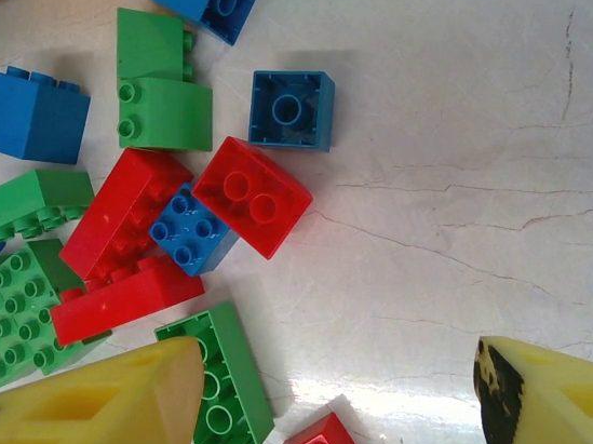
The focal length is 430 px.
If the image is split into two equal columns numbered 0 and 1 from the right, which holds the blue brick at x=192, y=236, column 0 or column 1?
column 1
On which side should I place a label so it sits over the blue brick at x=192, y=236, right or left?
left
